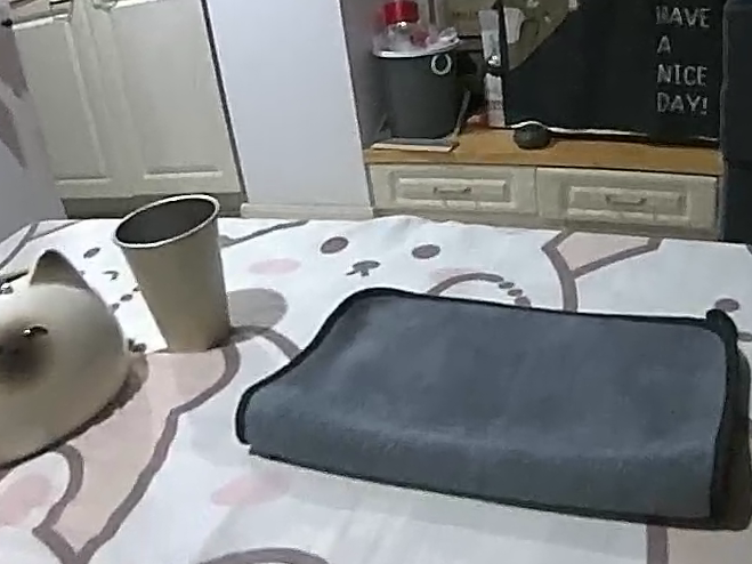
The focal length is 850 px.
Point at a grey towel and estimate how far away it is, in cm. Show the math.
Pixel: (568, 412)
Endpoints: (254, 387), (745, 420)
Apparent size = sqrt((745 - 254)**2 + (420 - 387)**2) = 492 px
Actual size ~ 30.6 cm
Distance from the camera = focal length * actual size / apparent size = 850 * 30.6 / 492 = 52.9 cm
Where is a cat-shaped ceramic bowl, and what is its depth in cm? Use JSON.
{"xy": [30, 365], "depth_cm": 52.8}
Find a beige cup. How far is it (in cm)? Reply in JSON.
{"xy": [169, 283], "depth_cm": 59.3}
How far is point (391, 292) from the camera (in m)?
0.65
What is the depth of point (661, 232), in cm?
222.3
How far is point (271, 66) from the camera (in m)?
2.27
